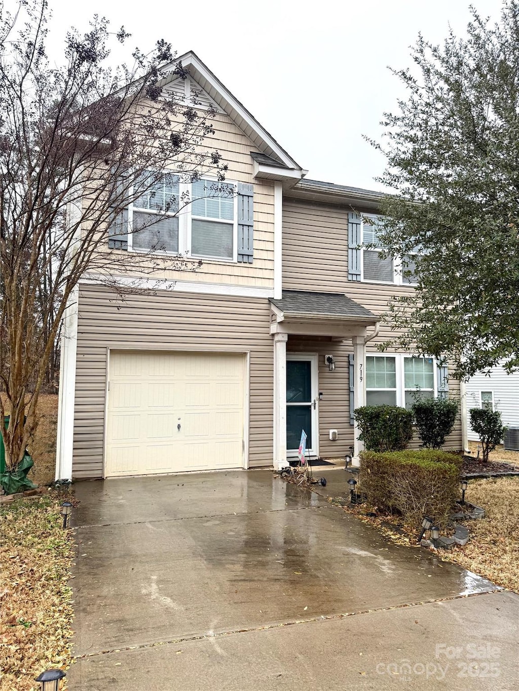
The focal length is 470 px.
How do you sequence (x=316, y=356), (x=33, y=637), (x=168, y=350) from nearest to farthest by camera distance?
(x=33, y=637) < (x=168, y=350) < (x=316, y=356)

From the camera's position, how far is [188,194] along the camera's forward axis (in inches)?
313

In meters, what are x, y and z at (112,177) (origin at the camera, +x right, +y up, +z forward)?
(-2.14, 2.44, 6.86)

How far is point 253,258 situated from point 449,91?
4114 millimetres

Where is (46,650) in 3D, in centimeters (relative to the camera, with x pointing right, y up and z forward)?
(-130, -187, 289)

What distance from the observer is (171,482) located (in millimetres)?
7684

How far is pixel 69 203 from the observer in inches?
298

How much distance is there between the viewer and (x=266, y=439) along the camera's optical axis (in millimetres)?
8820

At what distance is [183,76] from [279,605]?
6999mm

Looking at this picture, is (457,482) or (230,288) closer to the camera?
(457,482)

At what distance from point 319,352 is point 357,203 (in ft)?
11.1

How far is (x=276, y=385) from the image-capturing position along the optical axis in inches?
345

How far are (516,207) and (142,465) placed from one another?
664 centimetres

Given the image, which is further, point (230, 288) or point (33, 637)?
point (230, 288)

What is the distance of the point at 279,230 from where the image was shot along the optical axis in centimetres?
913

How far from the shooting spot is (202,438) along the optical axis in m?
8.48

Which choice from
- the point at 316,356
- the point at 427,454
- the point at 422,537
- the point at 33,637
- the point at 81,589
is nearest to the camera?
the point at 33,637

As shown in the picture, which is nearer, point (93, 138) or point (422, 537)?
point (422, 537)

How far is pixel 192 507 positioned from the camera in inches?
245

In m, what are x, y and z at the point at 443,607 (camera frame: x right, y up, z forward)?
(1.39, -1.99, 3.58)

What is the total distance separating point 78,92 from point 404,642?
7.19m

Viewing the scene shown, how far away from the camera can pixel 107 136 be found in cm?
661

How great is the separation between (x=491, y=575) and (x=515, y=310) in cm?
267
